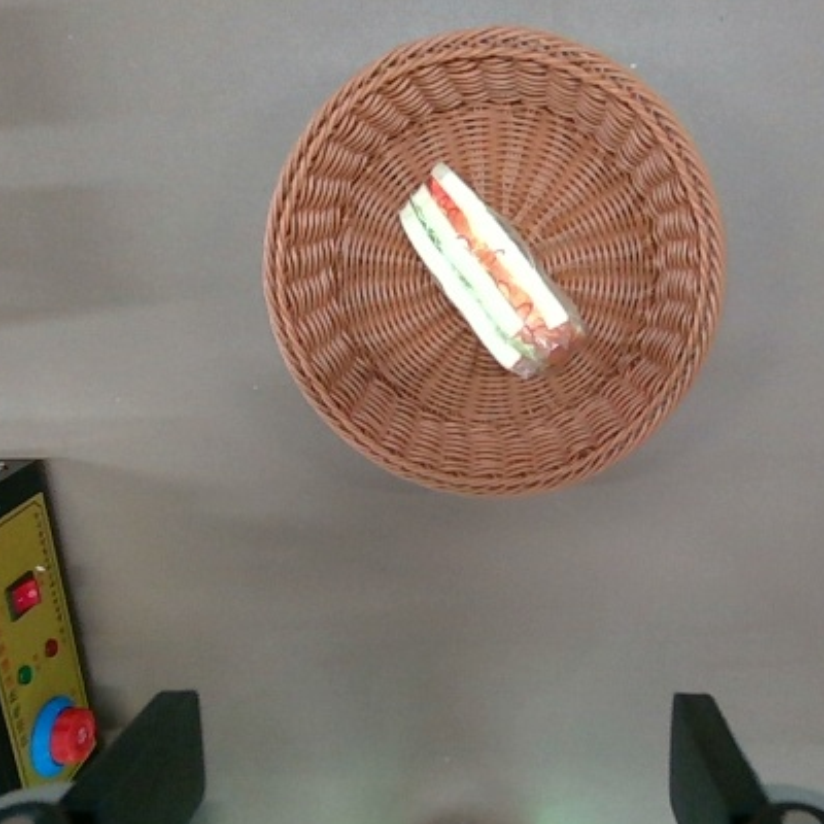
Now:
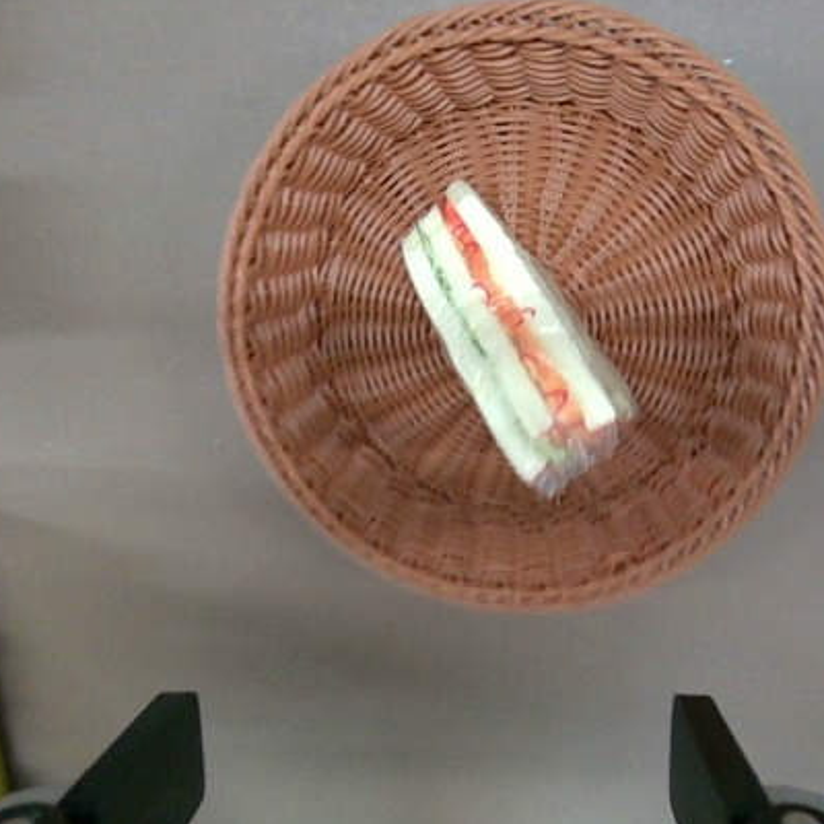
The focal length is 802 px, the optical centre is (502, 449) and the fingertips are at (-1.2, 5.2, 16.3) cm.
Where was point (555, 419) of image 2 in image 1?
[524, 323]
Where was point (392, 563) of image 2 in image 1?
[405, 465]
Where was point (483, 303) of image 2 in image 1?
[465, 249]
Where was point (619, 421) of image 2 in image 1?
[571, 326]
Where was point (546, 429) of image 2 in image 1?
[519, 330]
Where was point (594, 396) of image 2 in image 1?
[552, 306]
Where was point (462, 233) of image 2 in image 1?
[445, 202]
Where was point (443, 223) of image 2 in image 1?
[430, 196]
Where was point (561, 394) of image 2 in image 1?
[527, 305]
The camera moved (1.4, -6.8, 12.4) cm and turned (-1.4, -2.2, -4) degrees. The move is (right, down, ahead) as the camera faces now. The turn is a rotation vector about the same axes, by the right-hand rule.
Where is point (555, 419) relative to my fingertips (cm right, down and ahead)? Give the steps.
In image 1: (524, 323)
Lens distortion: small
With the camera's turn undone = (524, 323) rotated by (1.4, 2.2, 4) degrees = (564, 306)
Parallax in y = 306 - 419 = -113 px
Pixels from centre = 306 - 449 = -143 px
Depth = (focal length * move down - pixels from centre * move ahead) / parallax = (802 * (-6.8) - (-143) * 12.4) / (-113) = (-5453.6 - (-1773.2)) / (-113) = -3680.4 / (-113) = 32.6 cm
Right of the camera = (x - centre x) * depth / focal length = (555 - 502) * 32.6 / 802 = 2.2 cm
Down from the camera = (y - centre y) * depth / focal length = (419 - 449) * 32.6 / 802 = -1.2 cm
Offset = (right, down, depth) - fingertips = (2.2, -1.2, 32.6) - (-1.2, 5.2, 16.3) = (3.4, -6.4, 16.3) cm
Would the fingertips close on that exact spot? no
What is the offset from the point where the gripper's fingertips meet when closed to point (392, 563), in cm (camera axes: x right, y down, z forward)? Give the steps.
In image 1: (405, 465)
Lens distortion: small
With the camera's turn undone = (405, 465) rotated by (1.4, 2.2, 4) degrees = (436, 440)
Parallax in y = 440 - 563 = -123 px
Pixels from centre = 440 - 449 = -9 px
Depth = (focal length * move down - pixels from centre * move ahead) / parallax = (802 * (-6.8) - (-9) * 12.4) / (-123) = (-5453.6 - (-111.6)) / (-123) = -5342 / (-123) = 43.4 cm
Right of the camera = (x - centre x) * depth / focal length = (392 - 502) * 43.4 / 802 = -6.0 cm
Down from the camera = (y - centre y) * depth / focal length = (563 - 449) * 43.4 / 802 = 6.2 cm
Offset = (right, down, depth) - fingertips = (-6.0, 6.2, 43.4) - (-1.2, 5.2, 16.3) = (-4.8, 1.0, 27.1) cm
Would the fingertips close on that exact spot? no
